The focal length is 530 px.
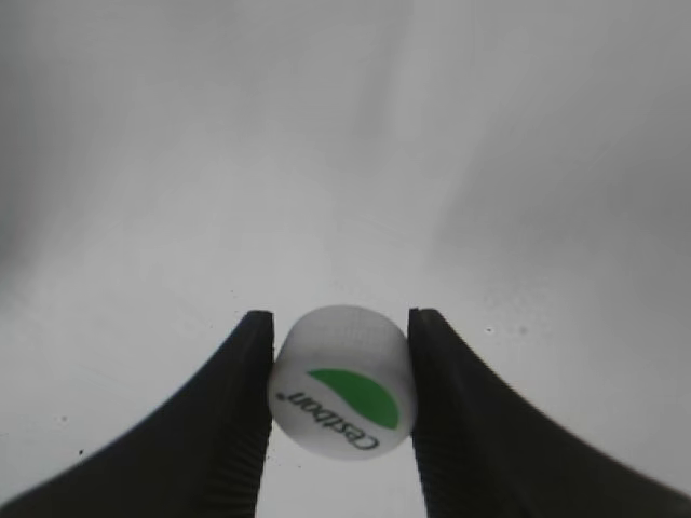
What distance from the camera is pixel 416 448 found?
0.368 ft

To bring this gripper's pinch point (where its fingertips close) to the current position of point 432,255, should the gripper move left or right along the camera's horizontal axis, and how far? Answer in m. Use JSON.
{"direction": "right", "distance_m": 0.024}

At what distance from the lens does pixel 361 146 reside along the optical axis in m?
0.142

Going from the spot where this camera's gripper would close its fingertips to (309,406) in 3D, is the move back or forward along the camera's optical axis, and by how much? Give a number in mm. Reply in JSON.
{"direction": "back", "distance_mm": 24}

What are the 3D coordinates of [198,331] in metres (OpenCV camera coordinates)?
(-0.047, 0.029, 0.165)

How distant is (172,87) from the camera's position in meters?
0.147

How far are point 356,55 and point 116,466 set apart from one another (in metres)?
0.108

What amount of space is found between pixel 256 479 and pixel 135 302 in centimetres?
8.7

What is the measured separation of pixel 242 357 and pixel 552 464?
5.3 cm

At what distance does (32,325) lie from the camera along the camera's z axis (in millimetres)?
174

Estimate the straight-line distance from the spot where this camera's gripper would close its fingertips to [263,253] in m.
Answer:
0.046

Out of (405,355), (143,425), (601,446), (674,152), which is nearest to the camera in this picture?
(143,425)

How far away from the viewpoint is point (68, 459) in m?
0.186

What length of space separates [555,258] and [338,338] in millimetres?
75

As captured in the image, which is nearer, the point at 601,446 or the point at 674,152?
the point at 674,152

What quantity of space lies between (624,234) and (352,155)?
0.073 m

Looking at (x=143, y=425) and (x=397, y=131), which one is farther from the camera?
(x=397, y=131)

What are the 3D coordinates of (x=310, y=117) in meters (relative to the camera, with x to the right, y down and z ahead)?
(-0.010, -0.033, 0.142)

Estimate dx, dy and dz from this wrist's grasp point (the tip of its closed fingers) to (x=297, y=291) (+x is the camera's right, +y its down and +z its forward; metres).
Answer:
(-0.014, -0.010, 0.035)

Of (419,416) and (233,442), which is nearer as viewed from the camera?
(233,442)

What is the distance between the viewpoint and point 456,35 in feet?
0.433

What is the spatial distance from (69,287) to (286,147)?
0.085 meters

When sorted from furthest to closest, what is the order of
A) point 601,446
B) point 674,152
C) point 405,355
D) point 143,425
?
point 601,446, point 674,152, point 405,355, point 143,425

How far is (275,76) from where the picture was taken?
14.1 cm

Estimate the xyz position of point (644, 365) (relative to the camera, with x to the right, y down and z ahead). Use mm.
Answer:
(80, 34, 145)

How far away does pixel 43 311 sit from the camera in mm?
172

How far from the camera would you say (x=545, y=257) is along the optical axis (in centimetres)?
14.2
